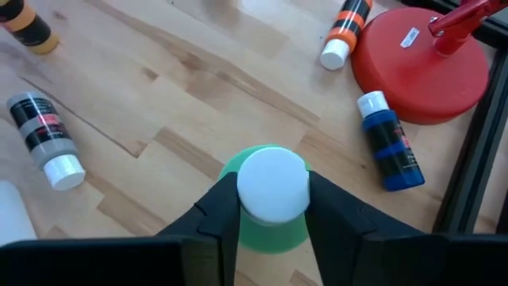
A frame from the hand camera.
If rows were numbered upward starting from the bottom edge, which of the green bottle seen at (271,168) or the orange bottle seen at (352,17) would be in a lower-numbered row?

the green bottle

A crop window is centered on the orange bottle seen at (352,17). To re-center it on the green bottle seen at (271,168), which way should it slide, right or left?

left

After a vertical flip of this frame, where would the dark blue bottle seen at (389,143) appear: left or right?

right

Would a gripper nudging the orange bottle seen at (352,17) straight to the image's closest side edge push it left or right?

right

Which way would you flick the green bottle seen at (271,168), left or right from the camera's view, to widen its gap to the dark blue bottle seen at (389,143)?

left

